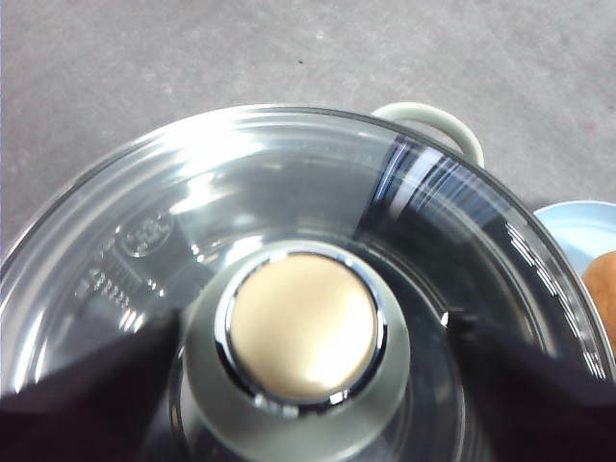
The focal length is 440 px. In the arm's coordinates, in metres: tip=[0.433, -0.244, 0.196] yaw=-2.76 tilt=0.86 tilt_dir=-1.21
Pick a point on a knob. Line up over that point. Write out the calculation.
Knob: pixel (301, 330)
Where the gripper would land: (314, 319)
Offset right in the image ≈ -0.003 m
Offset up in the image ≈ -0.007 m
Image right, in the arm's axes = (cos(yaw), sin(yaw)) = (cos(-2.76), sin(-2.76)) = (-0.928, -0.372)
Image up, in the arm's axes = (-sin(yaw), cos(yaw)) = (0.372, -0.928)
Move = offset right × image right + offset up × image up = -0.003 × (-0.928, -0.372) + (-0.007) × (0.372, -0.928) = (0.000, 0.008) m
Target = tip + move = (0.433, -0.244) + (0.000, 0.008) = (0.433, -0.236) m
Length of the move = √(0.000² + 0.008²) = 0.008 m
Lined up already (within 0.02 m)? 0.008 < 0.02, so yes
